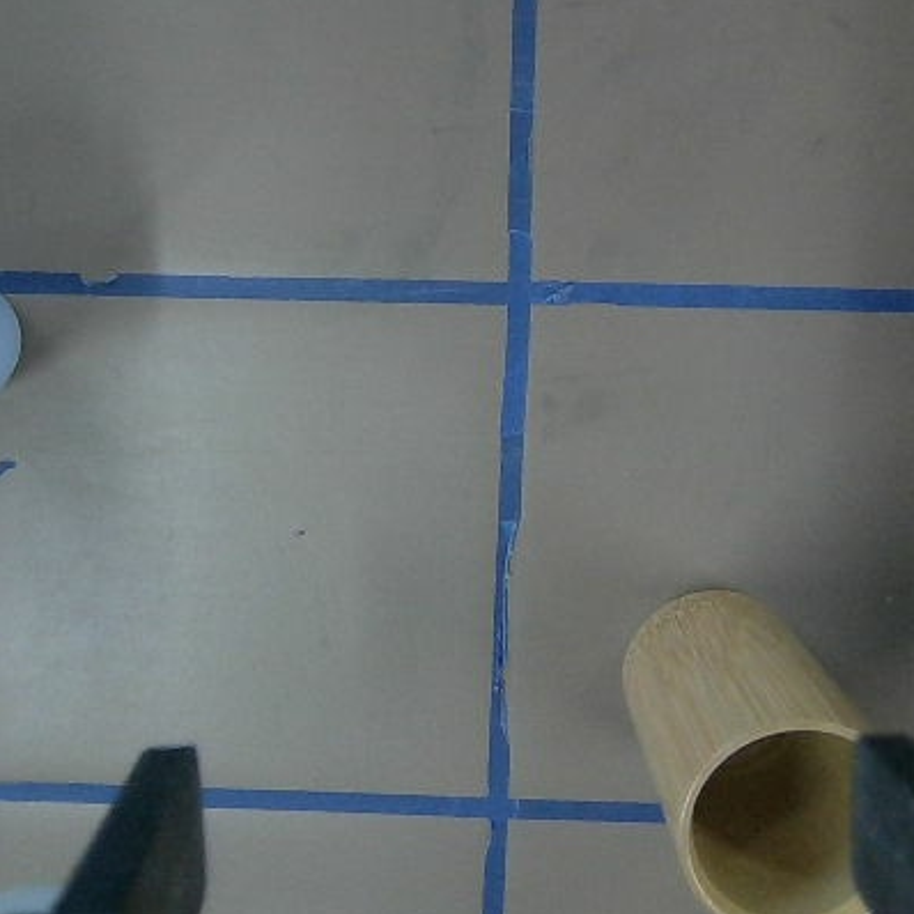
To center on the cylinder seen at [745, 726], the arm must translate right.
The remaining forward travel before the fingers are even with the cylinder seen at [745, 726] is 19.0 centimetres.
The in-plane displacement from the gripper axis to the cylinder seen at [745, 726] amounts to 8.9 centimetres right and 8.1 centimetres down.
